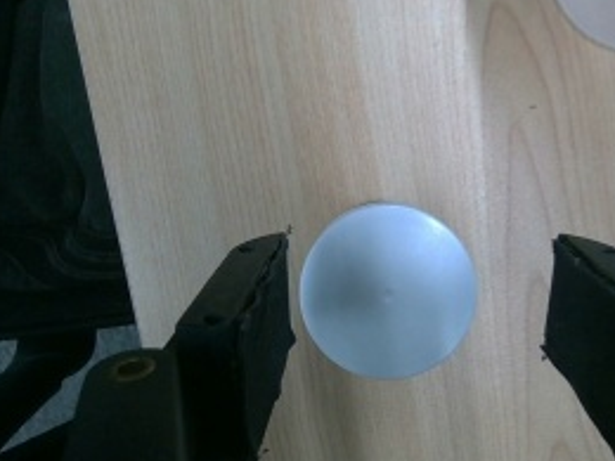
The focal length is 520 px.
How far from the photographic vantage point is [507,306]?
164 mm

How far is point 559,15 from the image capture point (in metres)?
0.155

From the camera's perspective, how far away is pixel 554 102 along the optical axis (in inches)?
6.18

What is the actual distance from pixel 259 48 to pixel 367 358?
105 millimetres

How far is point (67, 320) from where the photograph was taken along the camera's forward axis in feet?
1.053

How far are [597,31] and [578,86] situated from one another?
1.8 cm

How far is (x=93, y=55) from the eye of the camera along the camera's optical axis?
174 mm

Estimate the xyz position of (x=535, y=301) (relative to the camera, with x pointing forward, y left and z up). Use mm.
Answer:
(162, -76, -24)

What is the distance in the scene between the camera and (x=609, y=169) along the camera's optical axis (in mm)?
156

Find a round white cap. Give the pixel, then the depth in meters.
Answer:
(389,289), 0.115 meters

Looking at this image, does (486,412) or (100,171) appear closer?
(486,412)

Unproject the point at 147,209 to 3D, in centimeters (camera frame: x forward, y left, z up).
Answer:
(17.6, 5.1, 0.7)

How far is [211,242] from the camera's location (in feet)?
0.571

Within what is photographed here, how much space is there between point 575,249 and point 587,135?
0.086 metres

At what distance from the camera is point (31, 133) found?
270 mm

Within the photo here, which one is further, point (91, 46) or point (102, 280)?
point (102, 280)

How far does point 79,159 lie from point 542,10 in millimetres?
224

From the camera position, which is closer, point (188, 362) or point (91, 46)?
point (188, 362)
